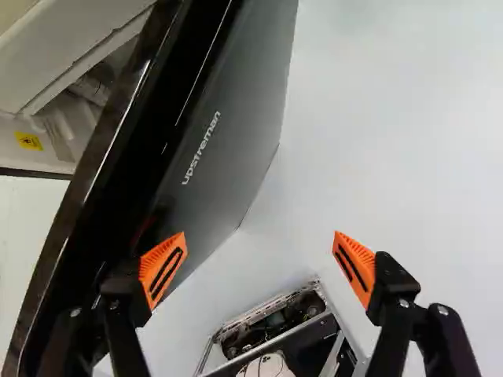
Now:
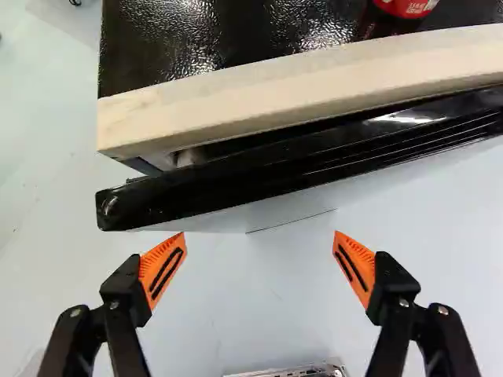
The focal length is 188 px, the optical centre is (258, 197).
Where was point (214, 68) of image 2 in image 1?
out of view
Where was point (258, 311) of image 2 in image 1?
[235, 262]
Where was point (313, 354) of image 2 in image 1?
[295, 279]
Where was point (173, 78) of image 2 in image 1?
out of view
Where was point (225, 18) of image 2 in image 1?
out of view
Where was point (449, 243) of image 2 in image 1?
[394, 138]
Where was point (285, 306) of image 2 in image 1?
[258, 250]
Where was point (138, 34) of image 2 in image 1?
out of view
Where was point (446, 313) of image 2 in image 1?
on the gripper
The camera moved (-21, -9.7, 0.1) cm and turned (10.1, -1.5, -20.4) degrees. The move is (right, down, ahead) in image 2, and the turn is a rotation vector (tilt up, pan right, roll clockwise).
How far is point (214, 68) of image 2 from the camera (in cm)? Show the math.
Match in image 1: out of view, so can't triangulate
Depth by eye ≈ 14.7 cm
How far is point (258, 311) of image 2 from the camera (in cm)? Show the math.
Match in image 1: (235, 262)
Lens distortion: small
Without the rotation = (235, 262) rotated by (-10.1, 1.5, 20.4) degrees = (210, 288)
Disparity in x = 210 − 258 = -48 px
Pixels from centre = 210 − 258 = -48 px
Depth = (focal length × move right − pixels from centre × move ahead) ÷ disparity = (188 × (-21) − (-48) × 0.1) ÷ (-48) = (-3948 − (-4.8)) ÷ (-48) = -3943.2 ÷ (-48) = 82.1 cm
